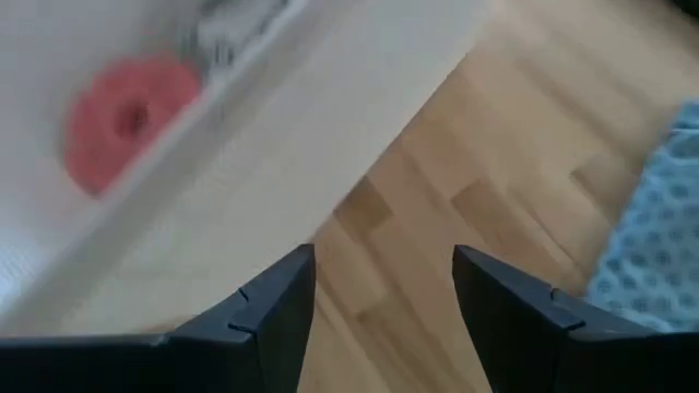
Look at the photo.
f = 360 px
<question>Robot: what's my move to the blue patterned cloth located at x=644, y=284 in my own frame, on all axes in centimeters?</question>
<answer>Right by 19.0 centimeters, down by 8.7 centimeters, forward by 11.2 centimeters.</answer>
